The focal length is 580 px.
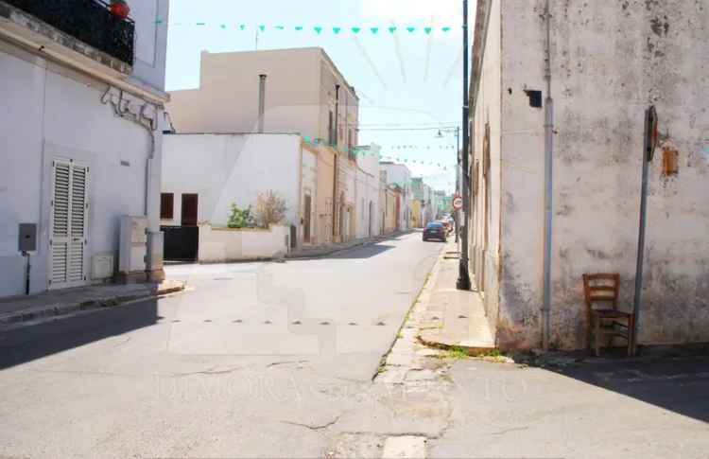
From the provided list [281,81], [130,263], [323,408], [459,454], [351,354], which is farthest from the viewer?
[281,81]

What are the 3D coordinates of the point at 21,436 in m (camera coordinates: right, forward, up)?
(-2.35, 4.07, -1.46)

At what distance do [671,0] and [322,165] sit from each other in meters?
27.5

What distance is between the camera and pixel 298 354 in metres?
6.78

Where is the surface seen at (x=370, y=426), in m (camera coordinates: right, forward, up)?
(0.12, 4.41, -1.51)

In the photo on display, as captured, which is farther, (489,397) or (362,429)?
(489,397)

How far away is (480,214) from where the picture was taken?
1349cm

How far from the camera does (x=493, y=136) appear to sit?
27.4 ft

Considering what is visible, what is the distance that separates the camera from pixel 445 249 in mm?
33156

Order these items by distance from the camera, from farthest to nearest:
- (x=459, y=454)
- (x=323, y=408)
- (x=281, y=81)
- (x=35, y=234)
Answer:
(x=281, y=81), (x=35, y=234), (x=323, y=408), (x=459, y=454)

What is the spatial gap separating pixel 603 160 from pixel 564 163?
19.1 inches

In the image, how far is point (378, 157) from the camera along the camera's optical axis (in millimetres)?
56688

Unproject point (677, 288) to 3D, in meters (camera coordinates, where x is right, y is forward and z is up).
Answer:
(4.01, 7.16, -0.73)

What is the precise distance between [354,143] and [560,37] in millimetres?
38103

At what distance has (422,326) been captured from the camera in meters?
8.69

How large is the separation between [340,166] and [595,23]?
1249 inches

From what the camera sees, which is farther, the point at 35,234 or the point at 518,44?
the point at 35,234

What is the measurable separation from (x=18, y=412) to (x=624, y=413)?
490 cm

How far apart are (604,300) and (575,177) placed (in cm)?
154

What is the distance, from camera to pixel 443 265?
21.9 metres

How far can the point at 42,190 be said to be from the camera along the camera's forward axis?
11.5 m

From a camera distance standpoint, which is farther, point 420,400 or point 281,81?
point 281,81

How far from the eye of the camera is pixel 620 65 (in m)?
7.09
